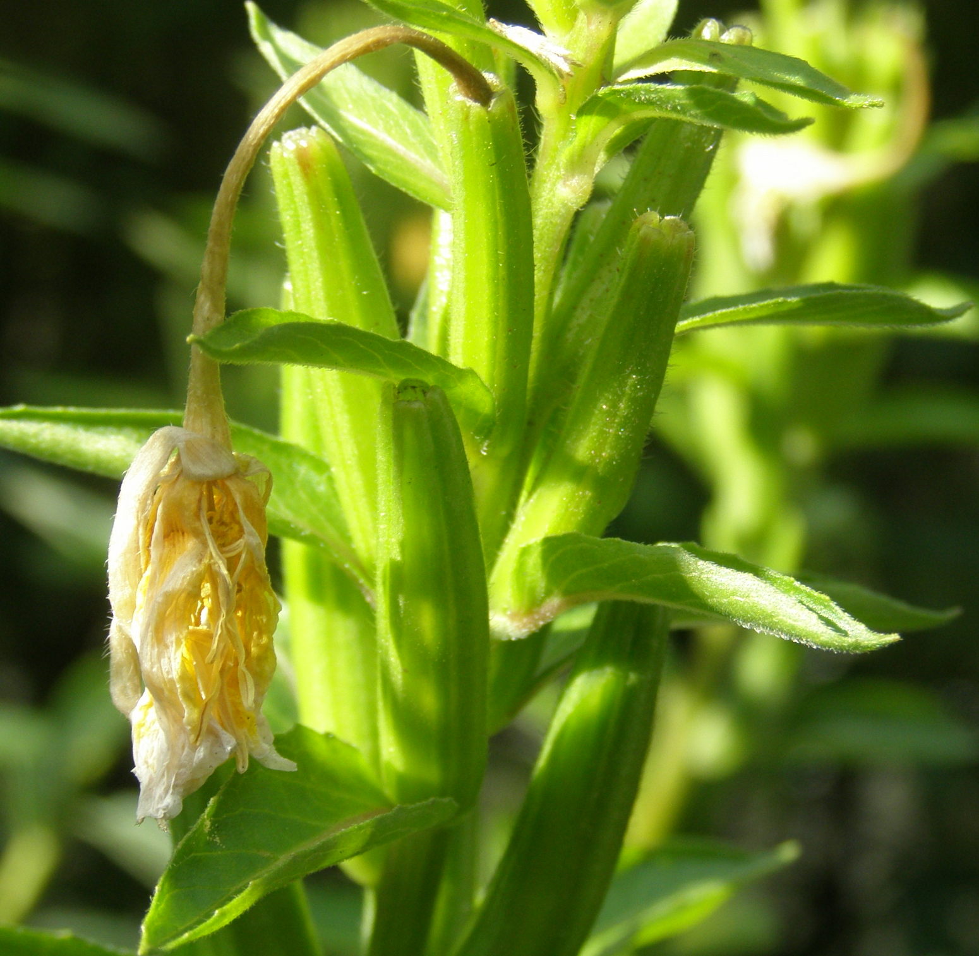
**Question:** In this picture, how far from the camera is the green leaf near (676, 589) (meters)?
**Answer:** 0.124 m or so.

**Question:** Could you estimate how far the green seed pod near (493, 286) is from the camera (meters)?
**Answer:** It's 0.127 m away.

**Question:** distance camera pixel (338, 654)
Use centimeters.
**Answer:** The depth is 14.4 cm.

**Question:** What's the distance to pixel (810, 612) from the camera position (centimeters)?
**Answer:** About 11.8 cm.

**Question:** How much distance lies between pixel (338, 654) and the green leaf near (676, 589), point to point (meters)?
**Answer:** The distance is about 0.032 m.

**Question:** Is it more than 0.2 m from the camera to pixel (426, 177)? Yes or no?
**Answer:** no

